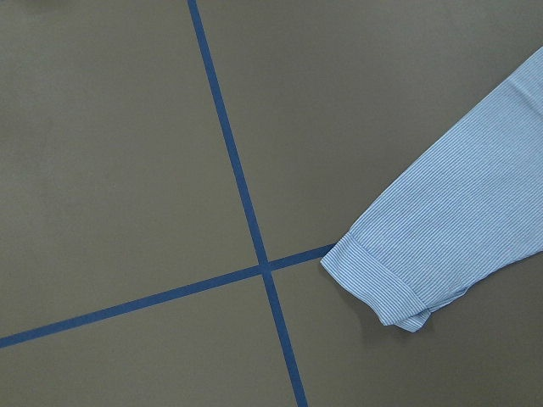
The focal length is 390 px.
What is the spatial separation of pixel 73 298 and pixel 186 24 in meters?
0.332

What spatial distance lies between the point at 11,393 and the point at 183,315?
0.194 metres

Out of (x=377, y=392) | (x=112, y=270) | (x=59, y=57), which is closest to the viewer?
(x=377, y=392)

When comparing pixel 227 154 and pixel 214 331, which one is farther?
pixel 227 154

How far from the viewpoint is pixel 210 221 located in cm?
42.1

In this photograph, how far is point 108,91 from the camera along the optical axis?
45.1 centimetres

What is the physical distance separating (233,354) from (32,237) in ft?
0.822

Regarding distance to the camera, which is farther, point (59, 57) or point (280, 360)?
point (59, 57)

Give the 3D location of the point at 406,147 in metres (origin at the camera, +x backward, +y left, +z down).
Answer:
(-0.425, -0.145, -0.063)

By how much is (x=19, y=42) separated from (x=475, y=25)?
53.1 centimetres

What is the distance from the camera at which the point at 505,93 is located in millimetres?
428

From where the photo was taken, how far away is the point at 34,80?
0.458 meters

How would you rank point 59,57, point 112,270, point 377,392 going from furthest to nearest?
point 59,57, point 112,270, point 377,392

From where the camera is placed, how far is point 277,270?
16.11 inches

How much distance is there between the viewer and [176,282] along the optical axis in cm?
41.2

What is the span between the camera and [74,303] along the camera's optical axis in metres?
0.413

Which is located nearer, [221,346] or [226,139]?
[221,346]

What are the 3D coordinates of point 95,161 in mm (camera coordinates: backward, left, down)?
(-438, 196, -49)

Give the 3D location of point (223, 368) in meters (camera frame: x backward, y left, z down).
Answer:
(-0.396, 0.049, 0.163)

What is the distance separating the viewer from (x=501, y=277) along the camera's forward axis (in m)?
0.398

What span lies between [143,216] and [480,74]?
40.0 centimetres

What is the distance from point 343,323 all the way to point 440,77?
0.942ft

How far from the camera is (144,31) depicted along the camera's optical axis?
0.461m
